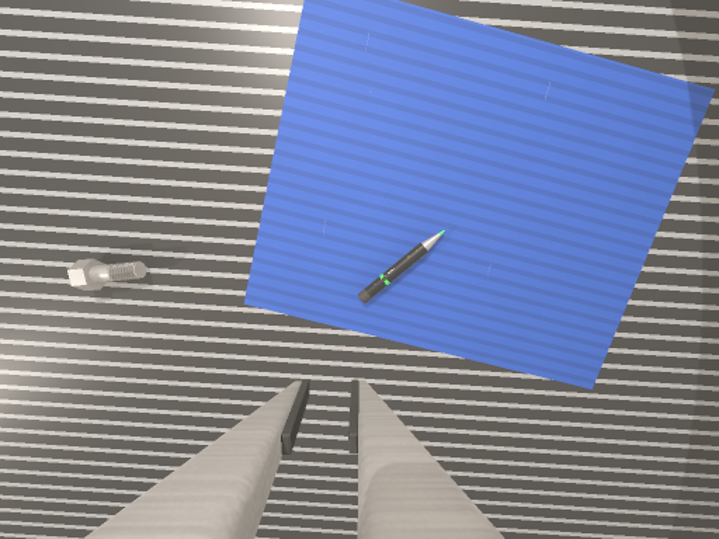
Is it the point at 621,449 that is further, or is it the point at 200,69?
the point at 621,449

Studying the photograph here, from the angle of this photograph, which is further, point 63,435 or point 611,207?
point 63,435

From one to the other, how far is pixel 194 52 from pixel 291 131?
10.2 cm

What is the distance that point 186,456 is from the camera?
1.065ft

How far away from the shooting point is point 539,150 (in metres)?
0.27

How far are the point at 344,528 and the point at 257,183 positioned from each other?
1.231ft

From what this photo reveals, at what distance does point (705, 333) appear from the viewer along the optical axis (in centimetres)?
29.7

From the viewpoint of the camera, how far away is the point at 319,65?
262 millimetres

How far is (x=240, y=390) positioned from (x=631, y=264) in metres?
0.40

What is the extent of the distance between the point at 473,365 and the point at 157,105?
37.7cm

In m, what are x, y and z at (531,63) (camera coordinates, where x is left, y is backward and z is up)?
(-0.146, -0.260, 0.174)

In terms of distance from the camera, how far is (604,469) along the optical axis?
0.32 m

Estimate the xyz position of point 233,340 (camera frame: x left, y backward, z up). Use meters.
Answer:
(0.124, -0.303, -0.070)

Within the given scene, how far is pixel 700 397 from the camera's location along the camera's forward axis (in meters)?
0.31

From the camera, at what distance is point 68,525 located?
34.0 cm

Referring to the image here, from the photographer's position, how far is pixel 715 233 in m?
0.28
